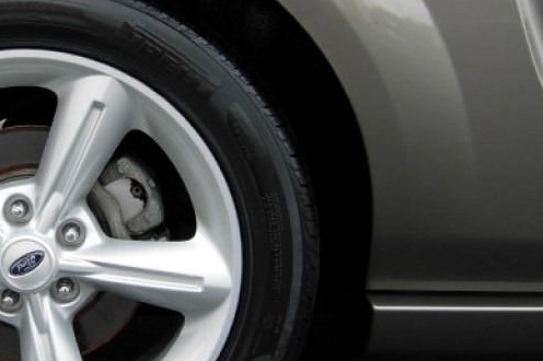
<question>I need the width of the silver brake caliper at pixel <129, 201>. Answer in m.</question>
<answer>The silver brake caliper at pixel <129, 201> is roughly 0.108 meters across.</answer>
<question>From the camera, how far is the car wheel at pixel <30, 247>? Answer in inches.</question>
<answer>The distance between the lens and the car wheel at pixel <30, 247> is 69.2 inches.</answer>
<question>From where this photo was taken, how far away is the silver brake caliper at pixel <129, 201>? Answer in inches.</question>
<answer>The distance between the lens and the silver brake caliper at pixel <129, 201> is 72.5 inches.</answer>
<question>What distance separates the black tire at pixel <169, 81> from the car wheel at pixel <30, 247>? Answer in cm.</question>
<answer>In the real scene, the black tire at pixel <169, 81> and the car wheel at pixel <30, 247> are separated by 26.2 centimeters, point to point.</answer>
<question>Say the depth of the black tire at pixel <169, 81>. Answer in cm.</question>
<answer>The black tire at pixel <169, 81> appears at a camera distance of 169.5 centimeters.</answer>
